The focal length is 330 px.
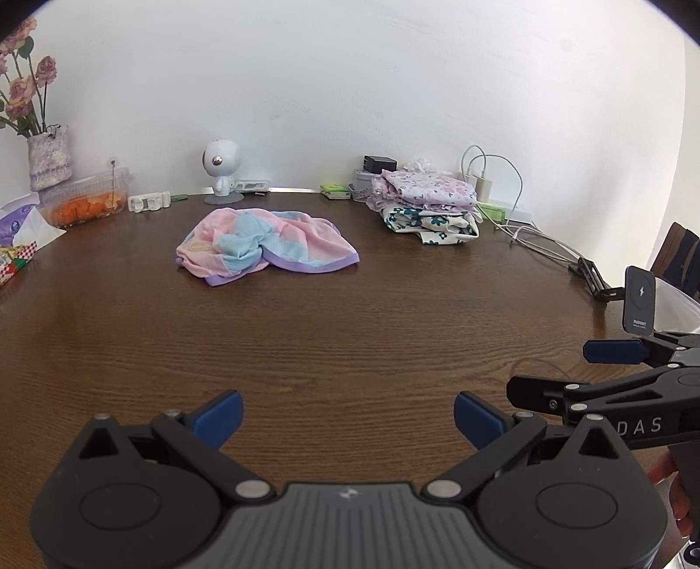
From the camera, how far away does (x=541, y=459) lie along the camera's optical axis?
7.9cm

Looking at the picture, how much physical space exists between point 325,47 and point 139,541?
0.76 m

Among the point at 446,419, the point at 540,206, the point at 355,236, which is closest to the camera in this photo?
the point at 446,419

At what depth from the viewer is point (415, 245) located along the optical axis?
0.48 m

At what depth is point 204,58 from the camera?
48.3 cm

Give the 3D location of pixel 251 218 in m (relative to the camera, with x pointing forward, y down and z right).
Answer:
(0.412, -0.133, -0.132)

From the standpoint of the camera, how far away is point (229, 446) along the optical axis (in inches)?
7.20

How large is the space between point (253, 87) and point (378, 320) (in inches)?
23.28

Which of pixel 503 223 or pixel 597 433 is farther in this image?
pixel 503 223

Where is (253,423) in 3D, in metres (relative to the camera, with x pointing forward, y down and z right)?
(0.201, 0.070, -0.063)

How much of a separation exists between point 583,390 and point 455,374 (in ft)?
0.48

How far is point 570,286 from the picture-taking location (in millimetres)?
431

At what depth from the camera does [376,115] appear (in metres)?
0.61

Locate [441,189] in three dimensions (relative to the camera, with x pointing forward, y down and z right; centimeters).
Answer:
(46.8, -19.9, 14.3)

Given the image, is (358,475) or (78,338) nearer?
(358,475)

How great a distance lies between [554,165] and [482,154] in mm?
229

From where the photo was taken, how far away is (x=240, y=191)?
2.072 feet

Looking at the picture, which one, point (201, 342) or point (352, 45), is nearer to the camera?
point (201, 342)

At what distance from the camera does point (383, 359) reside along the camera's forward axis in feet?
0.87

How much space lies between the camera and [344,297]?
33.7 centimetres

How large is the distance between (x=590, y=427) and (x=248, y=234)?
38.9 cm

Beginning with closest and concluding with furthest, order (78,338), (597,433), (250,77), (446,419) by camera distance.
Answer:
(597,433), (446,419), (78,338), (250,77)

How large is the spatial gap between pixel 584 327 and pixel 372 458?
1.087 feet
